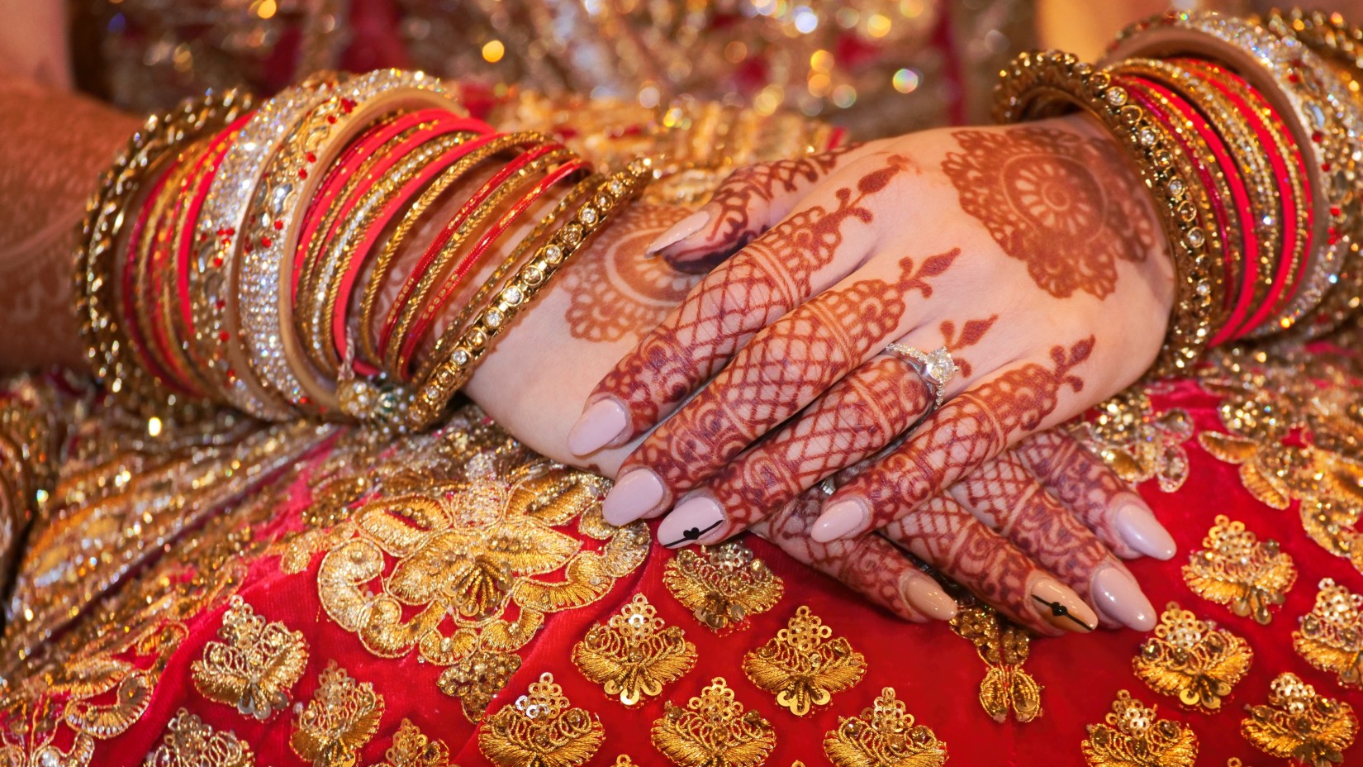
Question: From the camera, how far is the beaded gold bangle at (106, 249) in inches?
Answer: 12.5

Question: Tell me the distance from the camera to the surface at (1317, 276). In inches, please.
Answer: 12.4

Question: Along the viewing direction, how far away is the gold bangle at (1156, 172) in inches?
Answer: 11.0

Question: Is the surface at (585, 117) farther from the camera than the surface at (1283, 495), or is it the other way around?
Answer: surface at (585, 117)

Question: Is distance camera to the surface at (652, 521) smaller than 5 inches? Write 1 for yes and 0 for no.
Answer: 0

